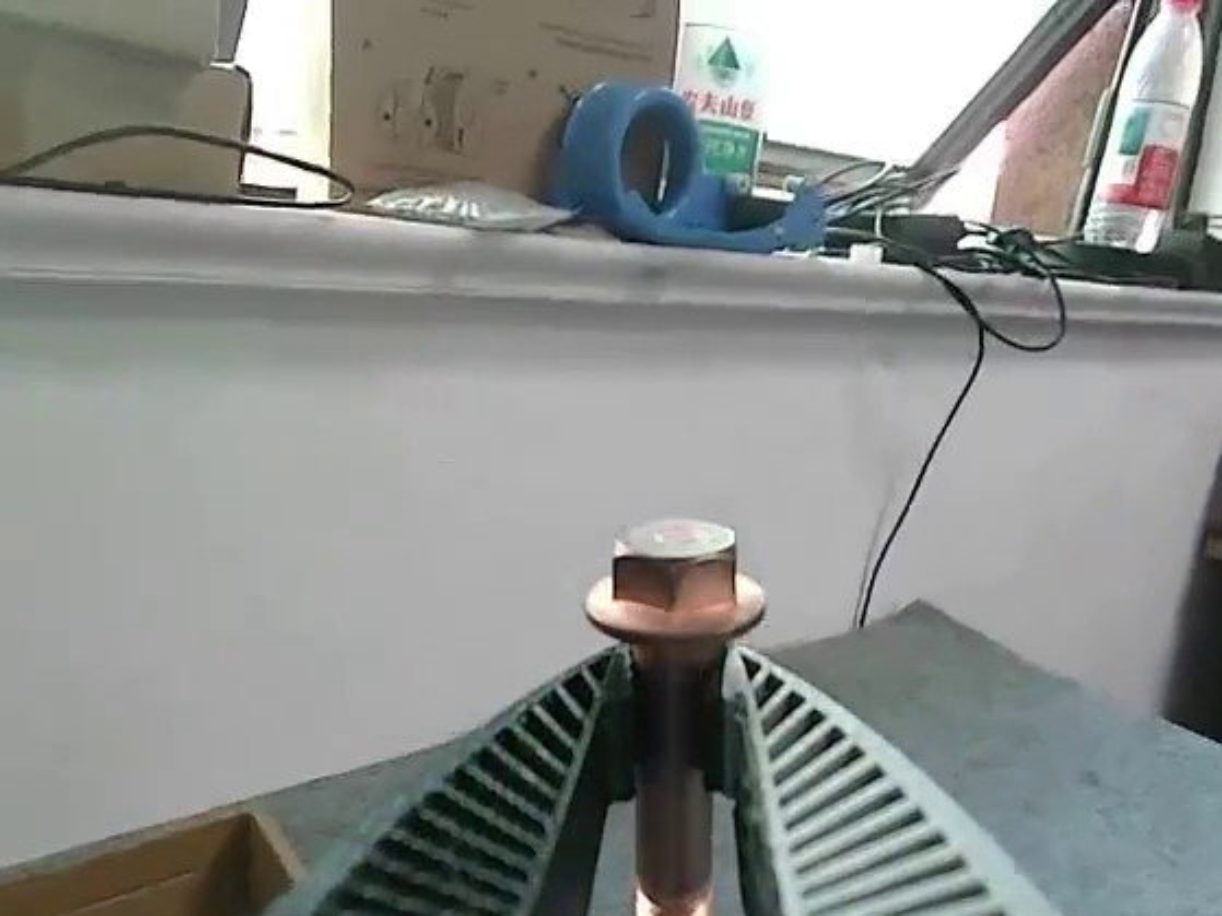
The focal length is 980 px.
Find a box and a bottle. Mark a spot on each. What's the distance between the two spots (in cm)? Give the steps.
Box: pixel (202, 873), depth ≈ 33.9 cm
Bottle: pixel (1140, 173), depth ≈ 83.6 cm
Offset in the image plane ≈ 68.4 cm
Depth offset = 83.6 - 33.9 = 49.7 cm
Total distance = √(offset in the image plane² + depth offset²) = √(68.4² + 49.7²) = 84.5 cm
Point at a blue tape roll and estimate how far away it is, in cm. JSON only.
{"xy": [591, 184], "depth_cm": 48.3}
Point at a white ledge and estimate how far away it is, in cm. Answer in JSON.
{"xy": [60, 239], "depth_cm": 33.4}
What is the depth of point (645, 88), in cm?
49.1
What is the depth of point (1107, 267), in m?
0.843
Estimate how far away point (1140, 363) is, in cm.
88.4
